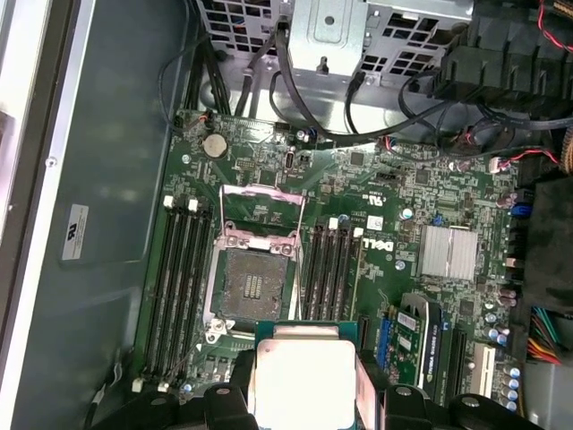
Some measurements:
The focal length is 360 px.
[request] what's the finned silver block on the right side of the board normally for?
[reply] it's a heatsink, used to carry heat away from a chip.
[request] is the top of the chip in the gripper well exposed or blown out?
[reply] it's blown out, with the top looking almost pure white.
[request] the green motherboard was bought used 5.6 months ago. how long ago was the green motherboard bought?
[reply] it was bought 5.6 months ago.
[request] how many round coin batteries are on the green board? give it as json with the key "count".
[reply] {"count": 1}
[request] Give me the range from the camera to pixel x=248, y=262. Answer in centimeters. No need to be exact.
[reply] 30 centimetres
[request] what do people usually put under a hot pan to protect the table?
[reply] a trivet
